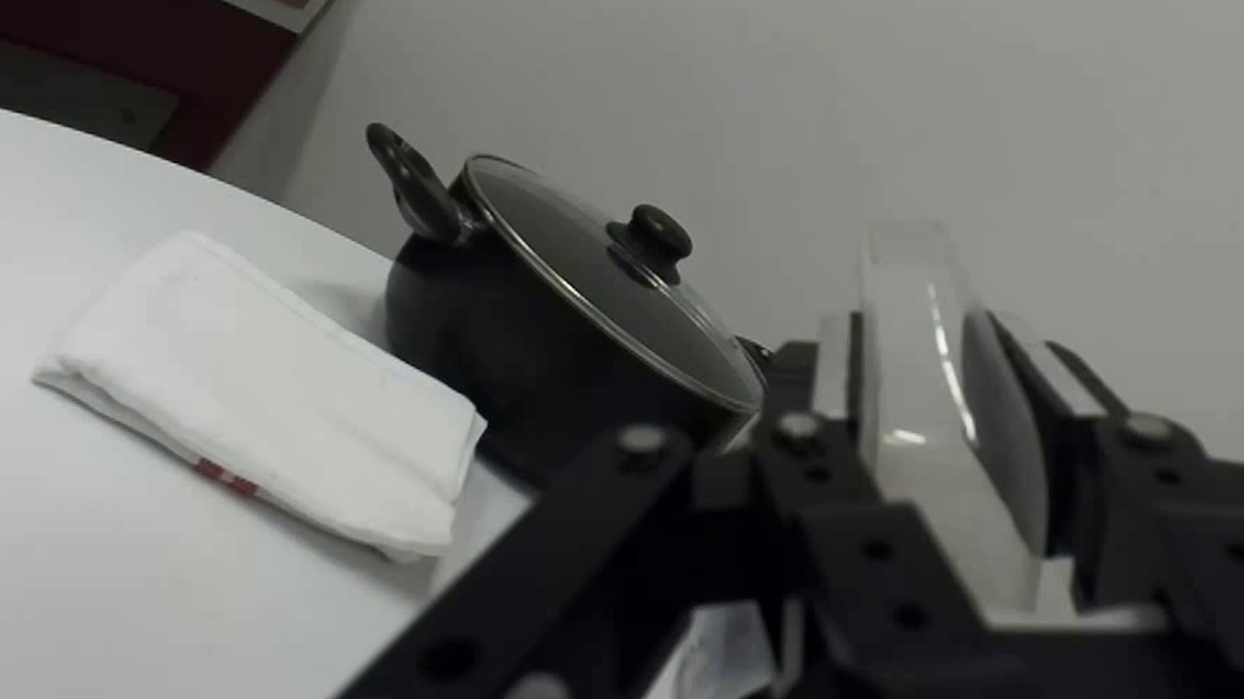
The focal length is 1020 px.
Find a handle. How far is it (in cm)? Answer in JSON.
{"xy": [438, 220], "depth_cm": 53.0}
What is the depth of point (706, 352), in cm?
60.6
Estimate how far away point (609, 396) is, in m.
0.53
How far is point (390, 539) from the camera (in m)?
0.43
